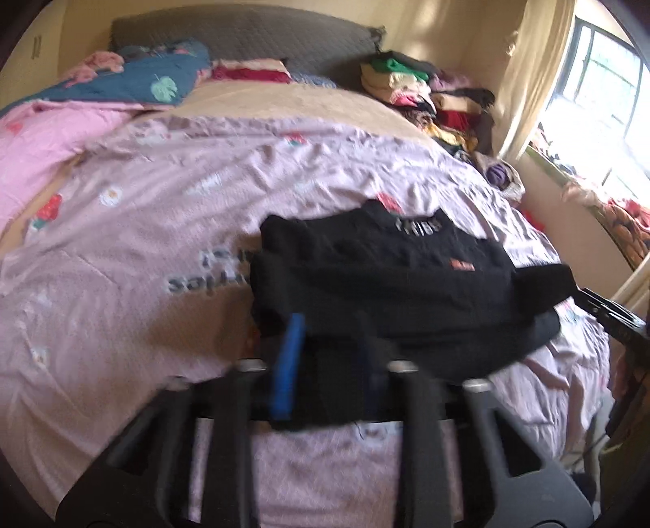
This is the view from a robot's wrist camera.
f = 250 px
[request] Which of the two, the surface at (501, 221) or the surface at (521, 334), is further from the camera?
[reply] surface at (501, 221)
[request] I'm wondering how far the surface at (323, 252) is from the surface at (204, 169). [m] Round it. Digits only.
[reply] 0.24
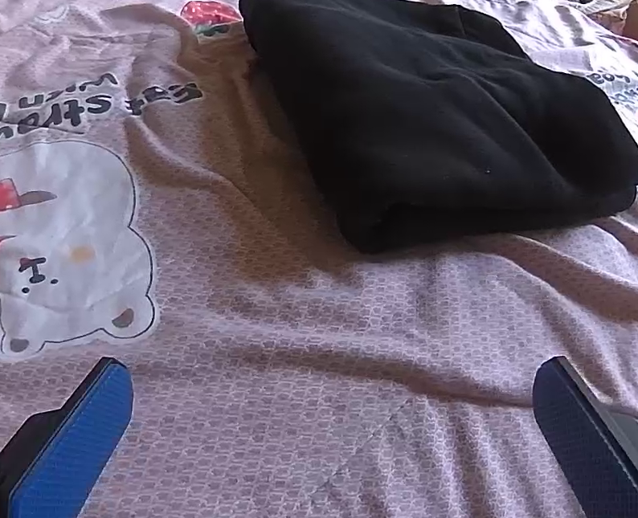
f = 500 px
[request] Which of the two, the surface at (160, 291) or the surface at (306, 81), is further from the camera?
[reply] surface at (306, 81)
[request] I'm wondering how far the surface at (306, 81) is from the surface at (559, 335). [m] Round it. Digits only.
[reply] 0.18
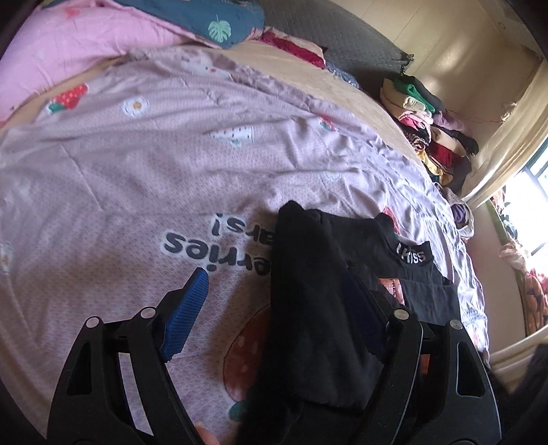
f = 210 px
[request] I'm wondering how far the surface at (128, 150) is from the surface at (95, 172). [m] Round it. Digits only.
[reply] 0.04
